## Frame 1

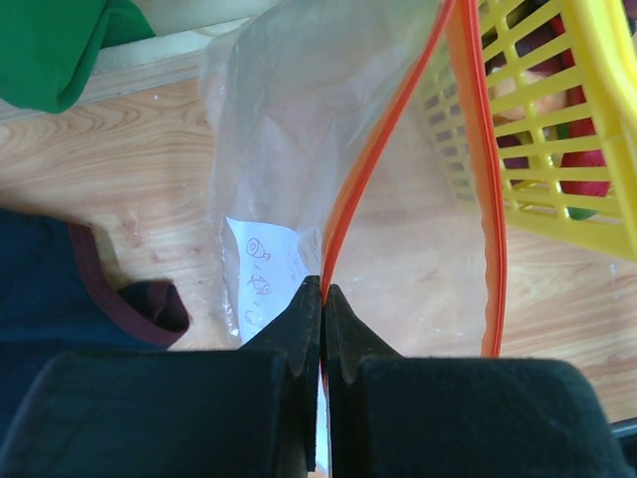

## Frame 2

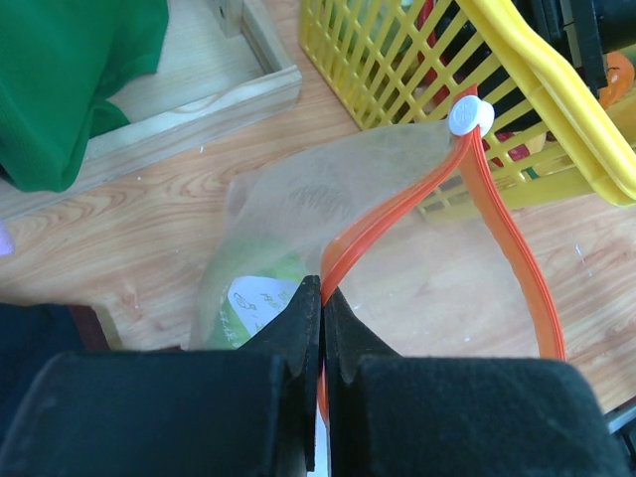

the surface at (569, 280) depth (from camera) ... 0.455 m
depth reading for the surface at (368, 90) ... 0.359 m
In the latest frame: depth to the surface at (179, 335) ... 0.346 m
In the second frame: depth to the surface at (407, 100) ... 0.316 m
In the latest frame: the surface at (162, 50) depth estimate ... 0.388 m
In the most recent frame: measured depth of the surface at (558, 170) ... 0.232 m
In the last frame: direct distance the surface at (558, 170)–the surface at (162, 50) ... 0.374 m
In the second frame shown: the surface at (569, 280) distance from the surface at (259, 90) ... 0.408 m
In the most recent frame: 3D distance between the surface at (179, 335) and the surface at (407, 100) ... 0.282 m
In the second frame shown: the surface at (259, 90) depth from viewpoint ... 0.353 m
